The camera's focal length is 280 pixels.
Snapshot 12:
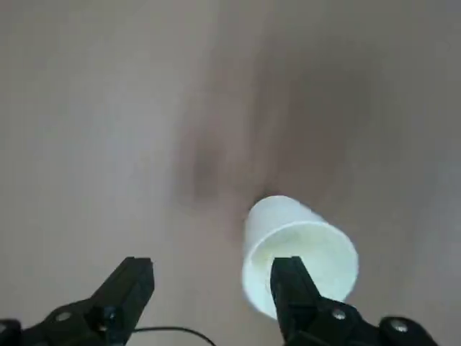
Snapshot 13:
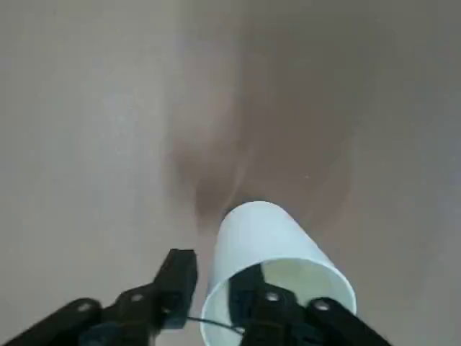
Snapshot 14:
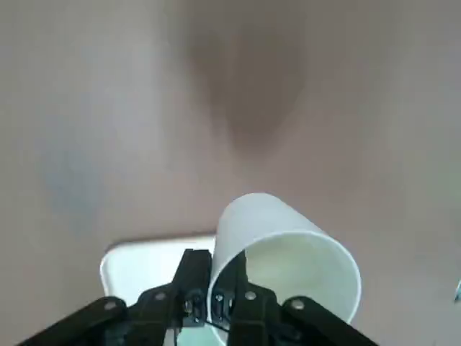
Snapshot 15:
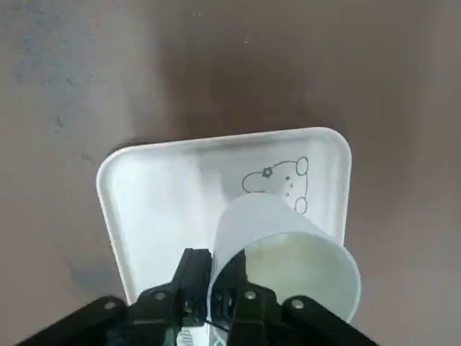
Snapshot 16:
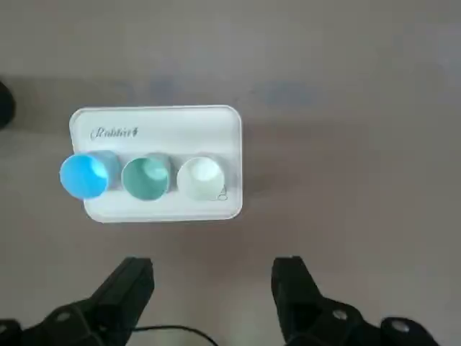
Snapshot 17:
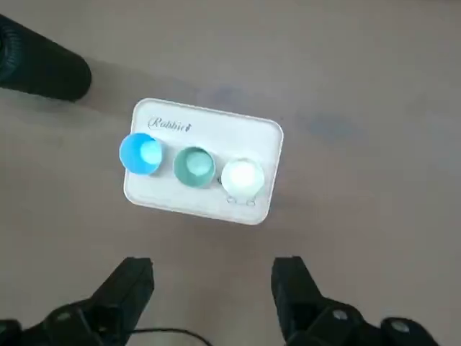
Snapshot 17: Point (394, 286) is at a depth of 62.6 centimeters.
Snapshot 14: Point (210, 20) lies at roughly 26.2 centimeters from the camera.
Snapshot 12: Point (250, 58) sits 22.8 centimeters from the camera.
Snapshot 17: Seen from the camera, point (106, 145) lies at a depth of 57.6 centimeters.
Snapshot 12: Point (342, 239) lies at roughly 18.7 centimeters from the camera.
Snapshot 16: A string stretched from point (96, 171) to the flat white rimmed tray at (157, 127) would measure 13.0 centimeters.
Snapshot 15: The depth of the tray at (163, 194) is 24.7 centimeters.
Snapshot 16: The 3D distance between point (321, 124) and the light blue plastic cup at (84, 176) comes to 42.6 centimeters.
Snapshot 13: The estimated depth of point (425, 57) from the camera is 18.0 centimeters.
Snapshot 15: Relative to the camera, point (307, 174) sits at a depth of 26.2 centimeters.
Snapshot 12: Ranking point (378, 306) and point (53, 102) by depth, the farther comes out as point (378, 306).
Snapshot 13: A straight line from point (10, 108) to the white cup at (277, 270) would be 20.6 centimeters long.
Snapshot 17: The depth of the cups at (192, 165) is 55.6 centimeters.
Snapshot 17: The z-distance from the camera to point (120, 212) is 59.7 centimeters.
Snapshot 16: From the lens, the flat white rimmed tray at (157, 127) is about 51.0 centimeters away.
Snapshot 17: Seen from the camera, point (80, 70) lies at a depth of 51.2 centimeters.
